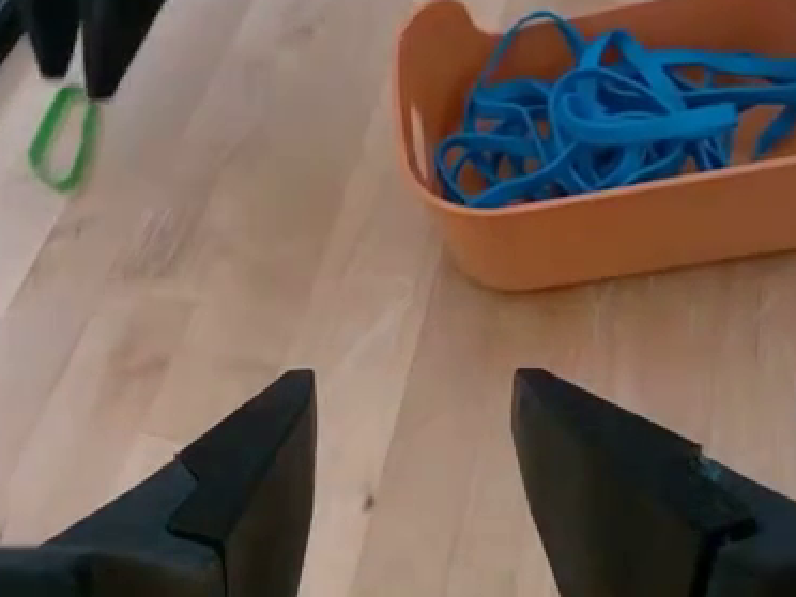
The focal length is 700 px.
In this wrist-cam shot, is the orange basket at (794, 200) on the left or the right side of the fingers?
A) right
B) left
A
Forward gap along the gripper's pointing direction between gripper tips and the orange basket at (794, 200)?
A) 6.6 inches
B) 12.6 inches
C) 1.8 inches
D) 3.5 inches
D
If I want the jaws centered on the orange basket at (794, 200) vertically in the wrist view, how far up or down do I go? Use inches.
up: 0.6 inches
